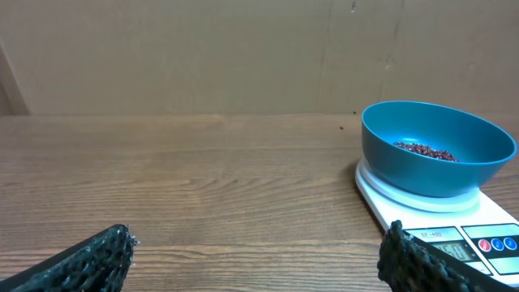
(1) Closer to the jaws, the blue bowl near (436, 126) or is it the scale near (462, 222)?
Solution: The scale
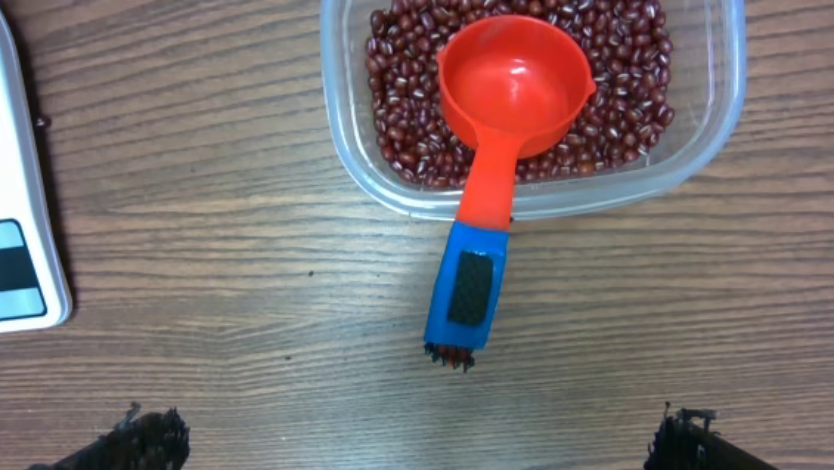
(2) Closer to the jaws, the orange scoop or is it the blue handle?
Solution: The blue handle
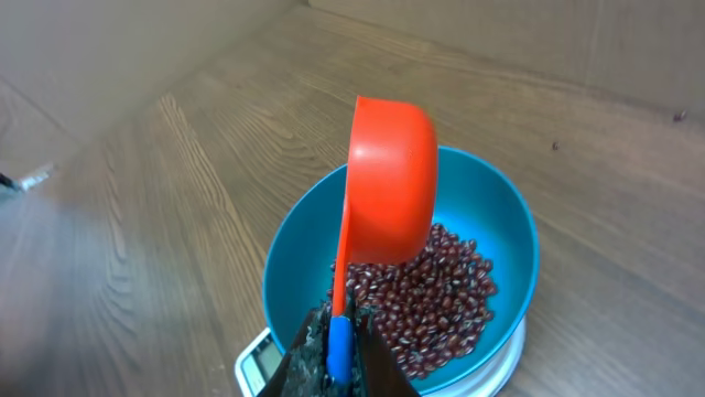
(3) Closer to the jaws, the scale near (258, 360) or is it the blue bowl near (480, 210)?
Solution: The blue bowl
